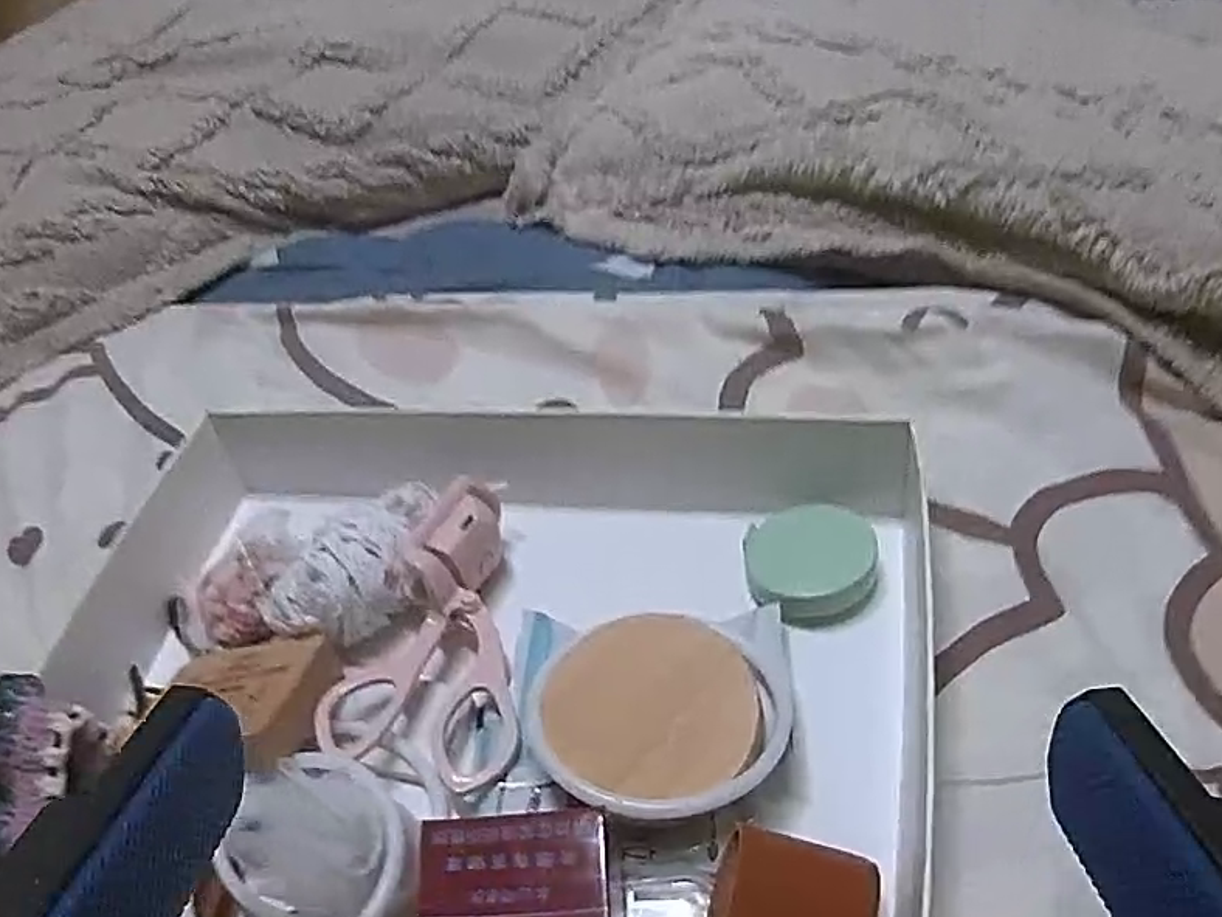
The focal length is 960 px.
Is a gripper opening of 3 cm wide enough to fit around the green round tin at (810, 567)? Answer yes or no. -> No.
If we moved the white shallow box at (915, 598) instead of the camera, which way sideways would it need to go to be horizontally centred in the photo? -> left
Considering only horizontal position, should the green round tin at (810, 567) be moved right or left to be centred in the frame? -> left
